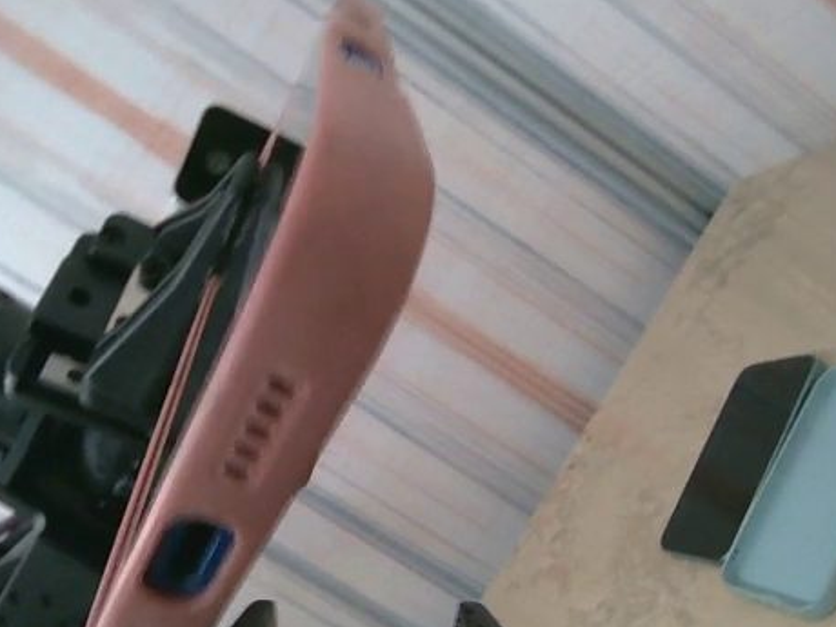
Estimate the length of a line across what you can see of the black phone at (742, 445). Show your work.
Physical size ~ 14.5 cm
Endpoints: (686, 555), (787, 359)
Size in the image = sqrt((787 - 686)**2 + (555 - 359)**2) = 220 px
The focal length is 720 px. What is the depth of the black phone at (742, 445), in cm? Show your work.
Distance = focal length * physical size / size in the image = 720 * 14.5 / 220 = 47.5 cm
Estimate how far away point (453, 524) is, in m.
0.763
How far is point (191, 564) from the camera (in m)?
0.063
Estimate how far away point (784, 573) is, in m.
0.378
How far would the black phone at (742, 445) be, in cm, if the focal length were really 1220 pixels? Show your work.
Distance = focal length * physical size / size in the image = 1220 * 14.5 / 220 = 80.4 cm
